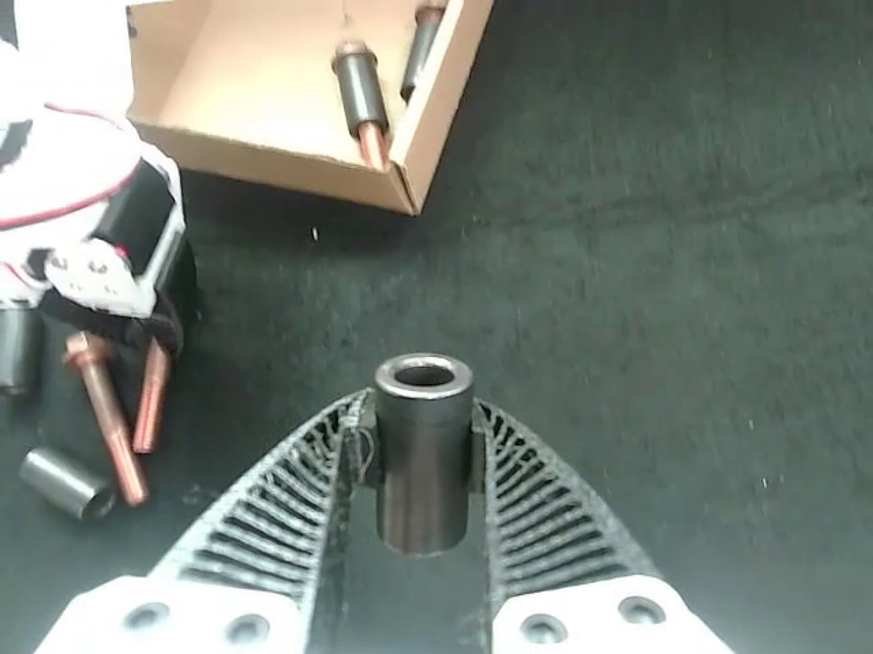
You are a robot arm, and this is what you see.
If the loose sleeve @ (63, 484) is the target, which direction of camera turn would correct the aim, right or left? Left
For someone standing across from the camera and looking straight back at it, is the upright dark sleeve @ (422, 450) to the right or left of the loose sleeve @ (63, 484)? Left
